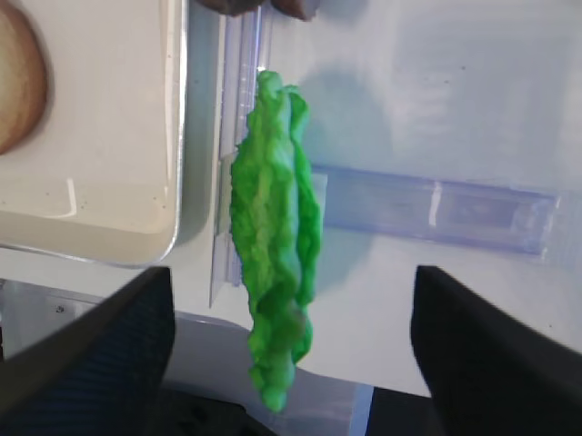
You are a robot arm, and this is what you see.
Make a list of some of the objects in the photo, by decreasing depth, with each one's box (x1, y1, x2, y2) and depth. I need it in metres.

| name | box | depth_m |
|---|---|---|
| white rectangular tray | [0, 0, 187, 266] | 0.252 |
| clear plastic tray | [211, 0, 582, 302] | 0.227 |
| brown bread bun | [0, 0, 47, 154] | 0.226 |

